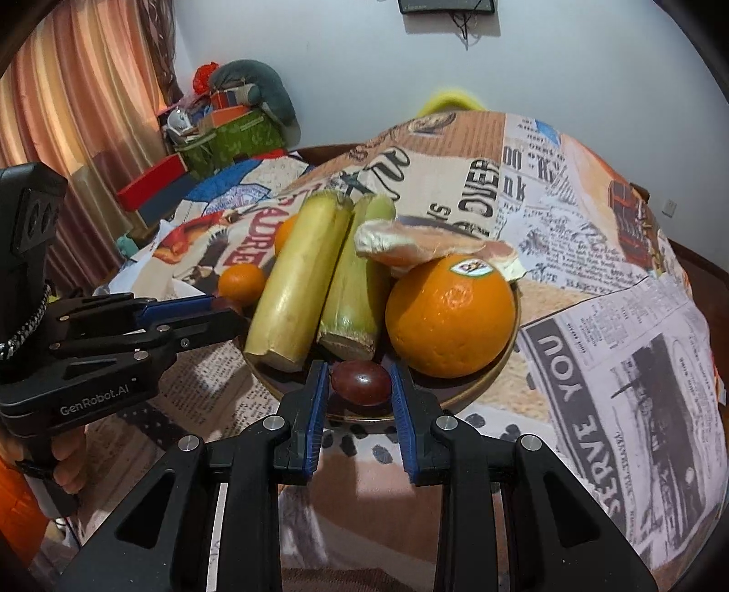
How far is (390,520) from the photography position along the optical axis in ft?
0.333

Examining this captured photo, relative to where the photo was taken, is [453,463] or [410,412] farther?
[410,412]

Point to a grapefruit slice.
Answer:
[424, 248]

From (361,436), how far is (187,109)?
197.4cm

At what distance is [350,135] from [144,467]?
159.2cm

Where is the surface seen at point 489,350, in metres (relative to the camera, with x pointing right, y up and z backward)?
(0.060, -0.022, -0.117)

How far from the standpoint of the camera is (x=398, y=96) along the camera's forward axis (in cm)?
107.2

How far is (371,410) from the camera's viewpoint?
0.127 meters

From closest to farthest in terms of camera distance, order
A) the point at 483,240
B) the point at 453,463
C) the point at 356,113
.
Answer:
the point at 453,463, the point at 483,240, the point at 356,113

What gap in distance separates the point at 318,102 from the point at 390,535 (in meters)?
1.664

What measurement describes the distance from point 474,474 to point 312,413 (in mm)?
53

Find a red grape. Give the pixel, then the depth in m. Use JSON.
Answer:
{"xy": [360, 381], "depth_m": 0.115}

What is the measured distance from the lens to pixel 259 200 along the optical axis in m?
0.772

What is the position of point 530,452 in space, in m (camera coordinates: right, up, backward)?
(0.047, -0.041, -0.058)

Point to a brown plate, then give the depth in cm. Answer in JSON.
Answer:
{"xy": [469, 392], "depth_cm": 12.5}

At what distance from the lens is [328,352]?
160mm

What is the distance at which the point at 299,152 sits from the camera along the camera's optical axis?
0.868 metres

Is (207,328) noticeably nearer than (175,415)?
Yes

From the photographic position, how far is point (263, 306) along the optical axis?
143 millimetres

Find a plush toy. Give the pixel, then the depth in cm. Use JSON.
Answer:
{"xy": [272, 85], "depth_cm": 113.0}

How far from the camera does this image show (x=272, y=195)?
2.598 ft
